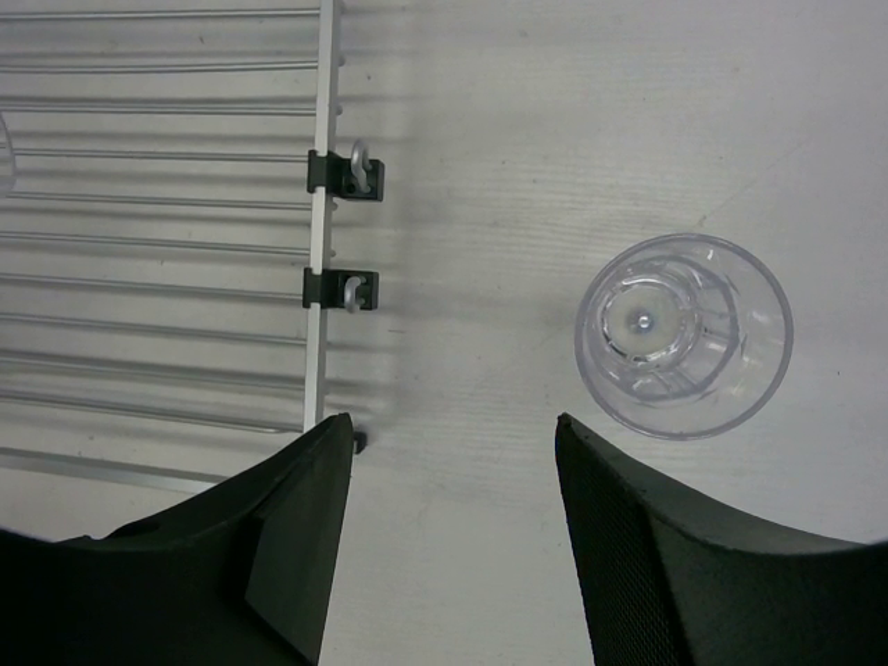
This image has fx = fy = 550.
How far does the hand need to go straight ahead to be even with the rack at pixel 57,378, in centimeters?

13.5 cm

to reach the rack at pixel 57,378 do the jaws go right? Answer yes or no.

no

